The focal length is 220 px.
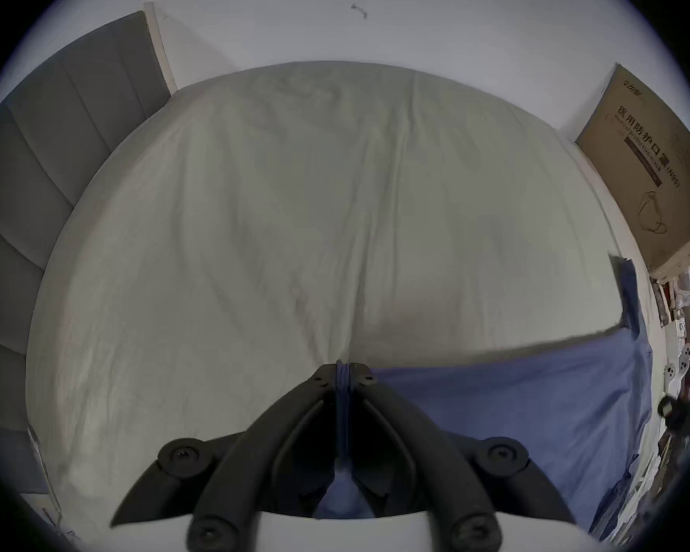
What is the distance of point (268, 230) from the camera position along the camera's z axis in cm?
16.5

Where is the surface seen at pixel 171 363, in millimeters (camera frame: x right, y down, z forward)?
(-123, 63, 118)

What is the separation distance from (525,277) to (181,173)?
37.9 centimetres

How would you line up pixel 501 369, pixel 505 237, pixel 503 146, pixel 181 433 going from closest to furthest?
pixel 181 433 → pixel 501 369 → pixel 505 237 → pixel 503 146

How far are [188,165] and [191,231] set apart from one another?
0.383 ft

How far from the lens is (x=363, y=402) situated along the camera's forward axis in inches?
3.14

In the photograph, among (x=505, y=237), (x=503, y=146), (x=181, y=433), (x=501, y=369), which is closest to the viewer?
(x=181, y=433)

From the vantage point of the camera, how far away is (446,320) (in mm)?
142

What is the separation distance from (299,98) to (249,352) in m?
0.36

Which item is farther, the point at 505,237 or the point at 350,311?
the point at 505,237

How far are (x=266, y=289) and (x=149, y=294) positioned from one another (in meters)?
0.11

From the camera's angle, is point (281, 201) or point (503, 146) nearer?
point (281, 201)

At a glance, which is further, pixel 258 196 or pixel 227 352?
pixel 258 196

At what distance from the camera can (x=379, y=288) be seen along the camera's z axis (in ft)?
0.49

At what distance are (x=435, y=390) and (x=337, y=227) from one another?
0.450ft

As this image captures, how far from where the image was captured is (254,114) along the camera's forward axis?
253mm

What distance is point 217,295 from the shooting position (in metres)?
0.14

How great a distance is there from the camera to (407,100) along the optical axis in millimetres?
290

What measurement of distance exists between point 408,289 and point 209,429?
167 millimetres

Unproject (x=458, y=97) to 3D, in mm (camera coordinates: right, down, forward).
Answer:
(249, -389, 338)

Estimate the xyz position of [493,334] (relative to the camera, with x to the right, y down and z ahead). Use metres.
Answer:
(0.111, 0.044, 0.138)

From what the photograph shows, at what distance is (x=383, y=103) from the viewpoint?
275 mm

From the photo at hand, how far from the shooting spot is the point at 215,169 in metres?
0.20
